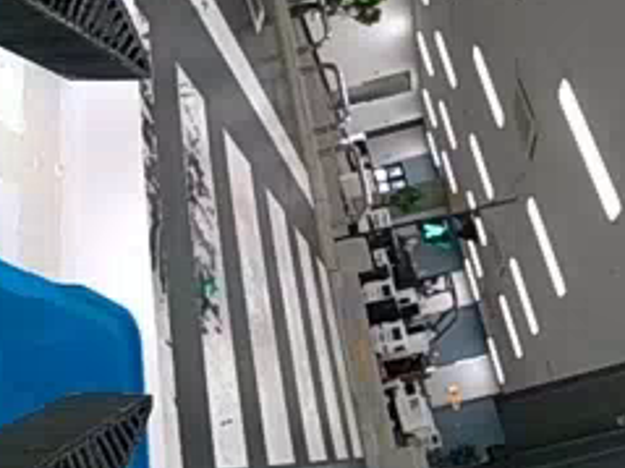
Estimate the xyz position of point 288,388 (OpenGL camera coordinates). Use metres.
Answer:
(-0.154, -1.063, -3.932)

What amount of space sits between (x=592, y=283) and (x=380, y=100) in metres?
3.169

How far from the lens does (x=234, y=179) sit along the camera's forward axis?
394.8cm

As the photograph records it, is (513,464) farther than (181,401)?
No

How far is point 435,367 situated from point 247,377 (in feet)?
18.133

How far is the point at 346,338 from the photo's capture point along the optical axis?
282.51 inches

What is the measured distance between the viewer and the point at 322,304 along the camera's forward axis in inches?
241.02

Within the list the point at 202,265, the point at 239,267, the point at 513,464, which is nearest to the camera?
the point at 513,464

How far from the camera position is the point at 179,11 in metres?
3.761

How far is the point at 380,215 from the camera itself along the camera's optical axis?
690.8cm

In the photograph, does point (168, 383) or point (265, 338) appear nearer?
point (168, 383)

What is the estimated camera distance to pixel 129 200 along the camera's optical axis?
2.117 feet

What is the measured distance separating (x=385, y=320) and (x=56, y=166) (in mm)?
7355

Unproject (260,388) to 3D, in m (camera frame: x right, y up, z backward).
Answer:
(-0.299, -0.905, -3.359)

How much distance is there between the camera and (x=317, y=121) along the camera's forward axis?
682.1cm

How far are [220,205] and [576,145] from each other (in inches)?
124.90

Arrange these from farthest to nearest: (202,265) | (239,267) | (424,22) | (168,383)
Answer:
(424,22), (239,267), (202,265), (168,383)

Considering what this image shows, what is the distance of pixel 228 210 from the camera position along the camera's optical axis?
3.634 meters

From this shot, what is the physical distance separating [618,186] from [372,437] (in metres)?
4.130

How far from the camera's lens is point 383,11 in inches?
259.32

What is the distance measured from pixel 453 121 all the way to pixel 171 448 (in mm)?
5422

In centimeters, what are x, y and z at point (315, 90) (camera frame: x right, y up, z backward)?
(4.4, 171.2, -677.4)

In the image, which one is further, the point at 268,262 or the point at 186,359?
the point at 268,262
